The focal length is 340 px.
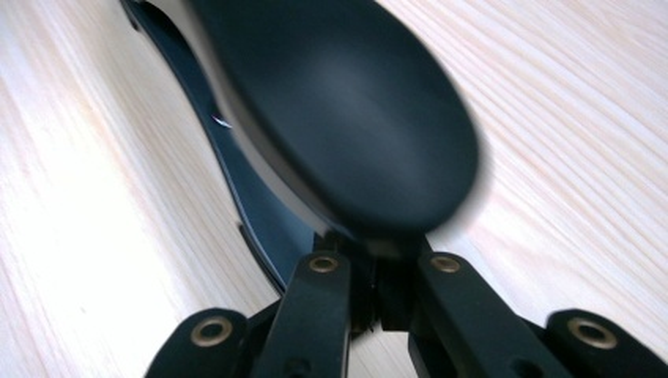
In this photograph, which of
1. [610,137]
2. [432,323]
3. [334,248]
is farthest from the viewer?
[610,137]

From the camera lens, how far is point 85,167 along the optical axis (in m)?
0.151

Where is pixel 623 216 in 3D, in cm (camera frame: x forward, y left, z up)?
(16.3, -13.9, -1.3)

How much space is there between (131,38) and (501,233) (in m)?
0.213

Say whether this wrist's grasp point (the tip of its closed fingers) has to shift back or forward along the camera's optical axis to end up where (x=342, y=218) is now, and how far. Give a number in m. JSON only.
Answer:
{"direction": "back", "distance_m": 0.026}

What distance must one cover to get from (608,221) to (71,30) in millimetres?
290

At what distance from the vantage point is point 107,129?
160mm

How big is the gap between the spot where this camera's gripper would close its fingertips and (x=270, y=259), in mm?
43

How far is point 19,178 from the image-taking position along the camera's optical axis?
0.481ft

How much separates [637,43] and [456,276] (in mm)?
249

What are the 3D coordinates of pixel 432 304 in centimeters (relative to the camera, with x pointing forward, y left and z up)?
(6.5, -1.9, -2.2)

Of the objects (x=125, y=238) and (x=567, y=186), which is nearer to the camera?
(x=125, y=238)

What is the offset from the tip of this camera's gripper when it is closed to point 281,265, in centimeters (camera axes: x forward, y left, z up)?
(1.4, 2.8, -2.2)

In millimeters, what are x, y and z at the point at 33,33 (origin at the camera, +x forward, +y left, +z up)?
(180, 158, 82)

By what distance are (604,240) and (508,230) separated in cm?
4.6

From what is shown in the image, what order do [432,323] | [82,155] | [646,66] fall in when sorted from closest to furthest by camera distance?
[432,323] → [82,155] → [646,66]

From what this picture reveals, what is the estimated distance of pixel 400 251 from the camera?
0.083 meters

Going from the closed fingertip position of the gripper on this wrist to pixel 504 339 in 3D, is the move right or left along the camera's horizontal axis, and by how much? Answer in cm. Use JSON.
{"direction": "right", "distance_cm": 1.7}

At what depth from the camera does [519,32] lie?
8.33 inches

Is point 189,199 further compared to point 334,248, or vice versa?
point 189,199

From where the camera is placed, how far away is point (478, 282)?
67 mm

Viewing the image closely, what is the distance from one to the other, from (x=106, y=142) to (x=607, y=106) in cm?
26.3

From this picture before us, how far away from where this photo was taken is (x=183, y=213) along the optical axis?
0.479 ft

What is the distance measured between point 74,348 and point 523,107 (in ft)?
0.757

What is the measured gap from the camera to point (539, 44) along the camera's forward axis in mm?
208

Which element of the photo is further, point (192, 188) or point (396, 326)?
point (192, 188)

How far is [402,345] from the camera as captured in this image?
0.430 feet
